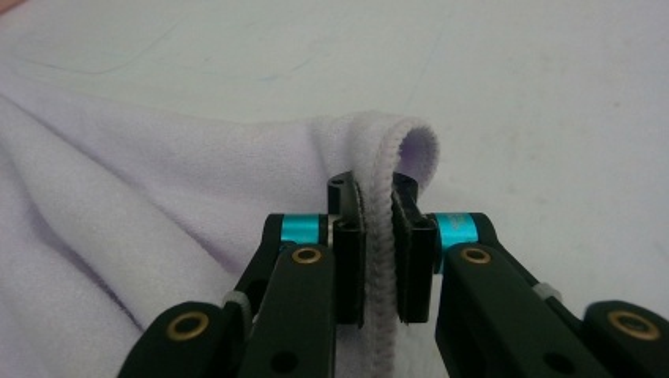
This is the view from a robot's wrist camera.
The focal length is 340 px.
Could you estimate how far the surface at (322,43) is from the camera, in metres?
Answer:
0.23 metres
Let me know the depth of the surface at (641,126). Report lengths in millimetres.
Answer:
158 millimetres
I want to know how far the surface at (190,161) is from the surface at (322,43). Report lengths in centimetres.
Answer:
12 centimetres
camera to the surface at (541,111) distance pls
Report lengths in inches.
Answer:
7 inches
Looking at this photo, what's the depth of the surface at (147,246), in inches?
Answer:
5 inches
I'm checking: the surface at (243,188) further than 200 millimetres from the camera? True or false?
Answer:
False
